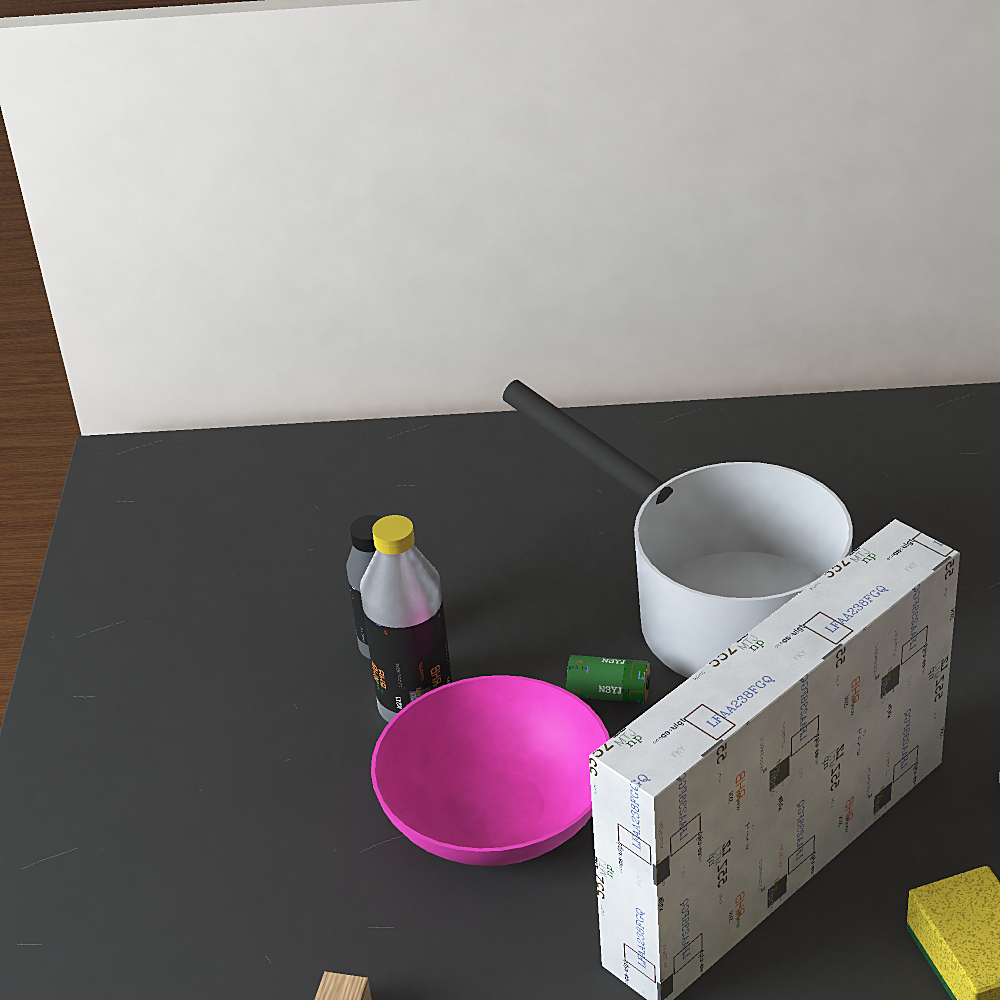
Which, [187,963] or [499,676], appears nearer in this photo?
[187,963]

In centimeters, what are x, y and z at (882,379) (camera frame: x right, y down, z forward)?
(36.3, -11.4, 197.1)

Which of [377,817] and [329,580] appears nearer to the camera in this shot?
[377,817]

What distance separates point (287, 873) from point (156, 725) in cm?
19.7

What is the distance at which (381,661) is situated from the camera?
62.11 inches

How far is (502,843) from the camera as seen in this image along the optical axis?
59.41 inches

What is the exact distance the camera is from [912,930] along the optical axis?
1.42 metres

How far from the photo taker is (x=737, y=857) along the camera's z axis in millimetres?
1373

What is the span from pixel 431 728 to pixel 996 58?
2.457ft

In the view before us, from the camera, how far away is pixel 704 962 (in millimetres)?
1404

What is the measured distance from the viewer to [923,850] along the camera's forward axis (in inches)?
58.32

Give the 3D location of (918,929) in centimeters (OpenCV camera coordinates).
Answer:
(28.3, 29.1, 140.5)

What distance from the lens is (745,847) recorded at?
137.5cm

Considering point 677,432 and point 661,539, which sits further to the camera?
point 677,432

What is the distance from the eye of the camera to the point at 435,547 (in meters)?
1.78

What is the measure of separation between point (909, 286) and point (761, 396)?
168mm

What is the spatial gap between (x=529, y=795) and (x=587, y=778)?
1.86 inches

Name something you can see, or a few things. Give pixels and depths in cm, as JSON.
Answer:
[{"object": "battery", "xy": [608, 678], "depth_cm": 160.1}, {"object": "bowl", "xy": [489, 769], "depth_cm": 156.7}]
